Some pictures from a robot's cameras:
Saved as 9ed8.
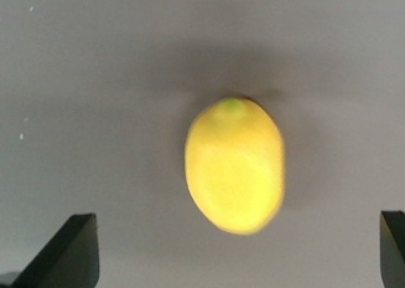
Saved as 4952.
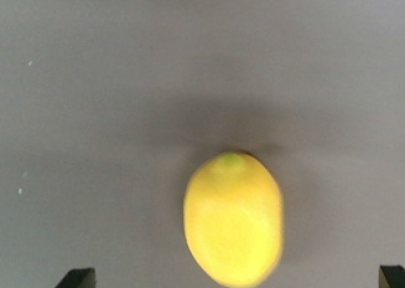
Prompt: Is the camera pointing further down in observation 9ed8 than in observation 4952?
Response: yes

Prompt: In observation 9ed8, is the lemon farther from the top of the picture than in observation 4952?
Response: no

